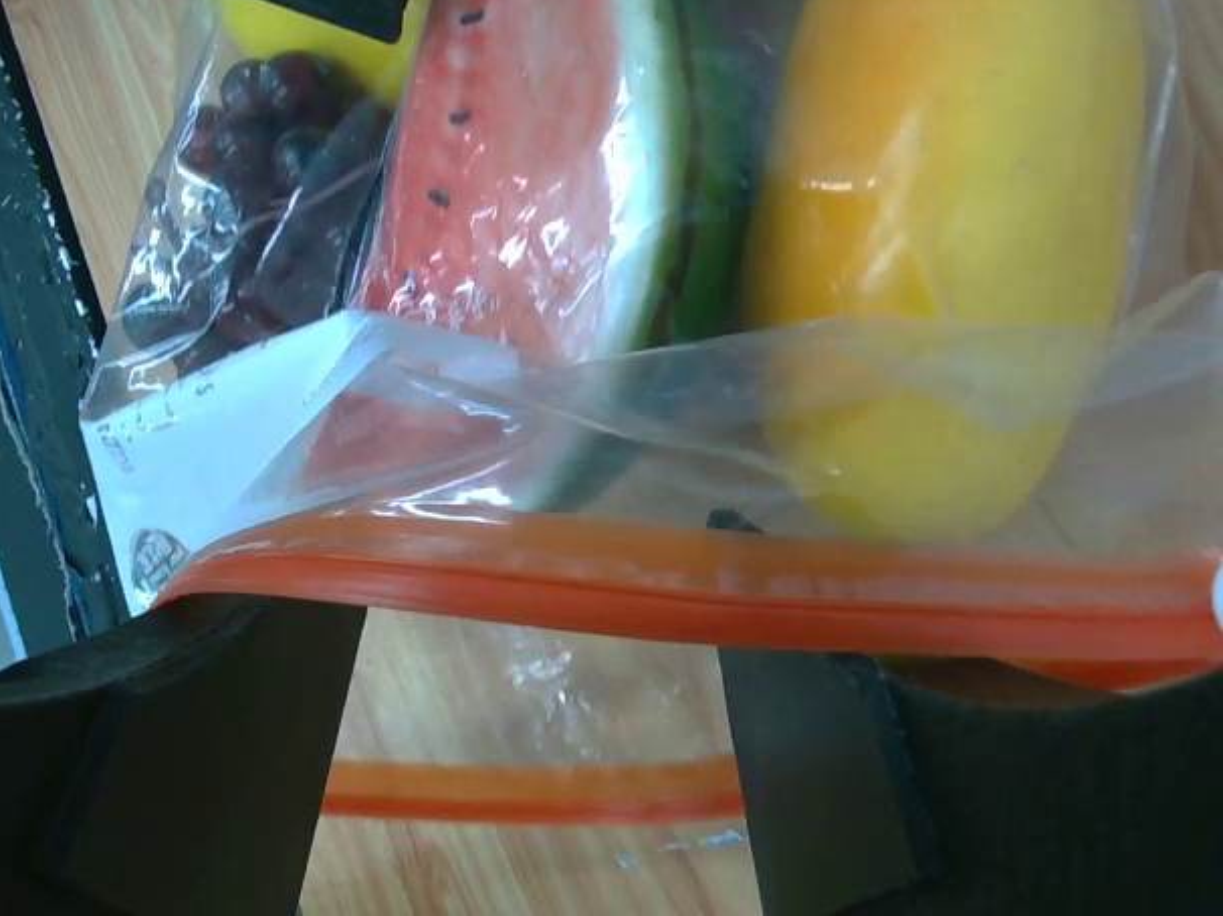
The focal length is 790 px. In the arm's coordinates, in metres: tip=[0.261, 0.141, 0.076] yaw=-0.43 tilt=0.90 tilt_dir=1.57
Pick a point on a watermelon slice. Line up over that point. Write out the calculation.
Watermelon slice: pixel (562, 210)
Where the gripper would land: (663, 484)
Gap right in the picture ≈ 0.010 m, ignoring height (the point only appears left of the landing spot because of the viewpoint)
Gap up in the picture ≈ 0.057 m
Picture right, in the arm's axes = (cos(yaw), sin(yaw)) = (cos(-0.43), sin(-0.43)) = (0.909, -0.417)
Picture up, in the arm's axes = (-sin(yaw), cos(yaw)) = (0.417, 0.909)
Move = gap right · picture right + gap up · picture up = 0.010 · (0.909, -0.417) + 0.057 · (0.417, 0.909) = (0.033, 0.048) m
New position = tip + move = (0.261, 0.141) + (0.033, 0.048) = (0.294, 0.189) m
Distance to move = √(0.033² + 0.048²) = 0.058 m
Lined up already (within 0.02 m)? 0.058 ≥ 0.02, so no
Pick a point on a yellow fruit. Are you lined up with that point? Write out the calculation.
Yellow fruit: pixel (955, 144)
Where the gripper would land: (663, 484)
Gap right in the picture ≈ 0.069 m
Gap up in the picture ≈ 0.066 m
Picture right, in the arm's axes = (cos(yaw), sin(yaw)) = (cos(-0.43), sin(-0.43)) = (0.909, -0.417)
Picture up, in the arm's axes = (-sin(yaw), cos(yaw)) = (0.417, 0.909)
Move = gap right · picture right + gap up · picture up = 0.069 · (0.909, -0.417) + 0.066 · (0.417, 0.909) = (0.090, 0.031) m
New position = tip + move = (0.261, 0.141) + (0.090, 0.031) = (0.351, 0.172) m
Distance to move = √(0.090² + 0.031²) = 0.095 m
Lined up (within 0.02 m)? 0.095 ≥ 0.02, so no
